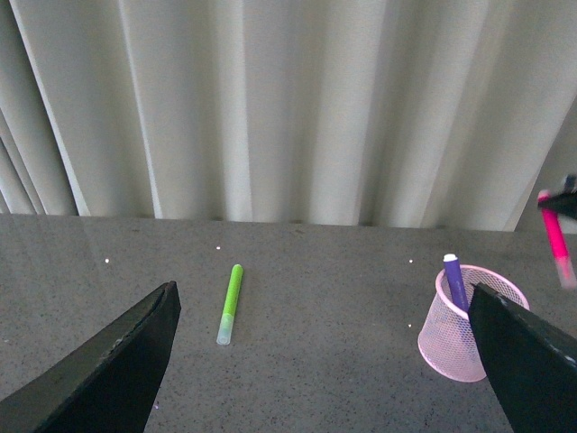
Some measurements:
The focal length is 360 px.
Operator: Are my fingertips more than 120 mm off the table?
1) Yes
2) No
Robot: 1) Yes
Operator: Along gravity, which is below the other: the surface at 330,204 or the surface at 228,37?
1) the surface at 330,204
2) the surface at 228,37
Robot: 1) the surface at 330,204
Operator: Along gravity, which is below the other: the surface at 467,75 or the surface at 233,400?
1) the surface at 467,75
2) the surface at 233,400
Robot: 2) the surface at 233,400
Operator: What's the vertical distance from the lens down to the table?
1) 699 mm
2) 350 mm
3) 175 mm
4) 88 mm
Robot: 2) 350 mm
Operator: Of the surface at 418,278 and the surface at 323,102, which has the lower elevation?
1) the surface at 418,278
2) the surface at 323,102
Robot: 1) the surface at 418,278
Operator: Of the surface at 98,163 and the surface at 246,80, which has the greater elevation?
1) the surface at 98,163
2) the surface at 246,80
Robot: 2) the surface at 246,80
